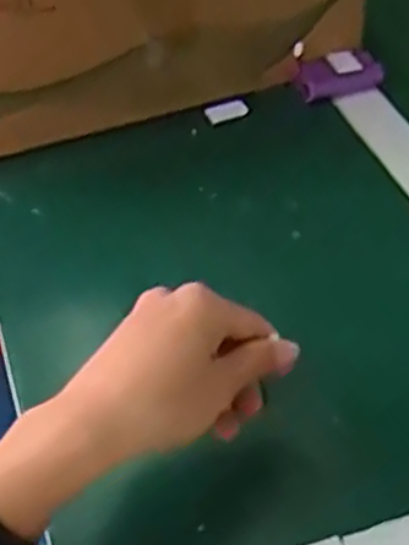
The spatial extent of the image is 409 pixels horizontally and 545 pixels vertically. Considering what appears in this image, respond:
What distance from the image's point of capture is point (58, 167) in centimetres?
63.1

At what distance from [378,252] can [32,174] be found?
0.262 metres

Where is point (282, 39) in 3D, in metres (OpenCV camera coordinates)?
(0.060, -0.177, 0.659)

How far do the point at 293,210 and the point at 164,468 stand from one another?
220mm

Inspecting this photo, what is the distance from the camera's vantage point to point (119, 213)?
1.919 feet

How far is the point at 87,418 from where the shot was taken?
1.106 feet

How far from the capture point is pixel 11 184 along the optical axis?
0.621 meters

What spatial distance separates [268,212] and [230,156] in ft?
0.202

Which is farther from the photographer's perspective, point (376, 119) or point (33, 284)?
point (376, 119)

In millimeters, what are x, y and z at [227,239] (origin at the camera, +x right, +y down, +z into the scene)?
(16, -22, 576)

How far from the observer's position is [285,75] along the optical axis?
695mm

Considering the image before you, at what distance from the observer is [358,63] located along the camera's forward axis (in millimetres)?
673

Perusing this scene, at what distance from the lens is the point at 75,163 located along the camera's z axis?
63.1cm

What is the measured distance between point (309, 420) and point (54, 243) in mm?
217

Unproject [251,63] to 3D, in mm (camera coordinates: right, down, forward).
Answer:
(37, -161, 664)

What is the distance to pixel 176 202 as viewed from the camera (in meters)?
0.592

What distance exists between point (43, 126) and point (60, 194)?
0.055m

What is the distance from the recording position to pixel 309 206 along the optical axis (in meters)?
0.592

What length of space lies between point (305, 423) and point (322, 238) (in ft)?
0.445
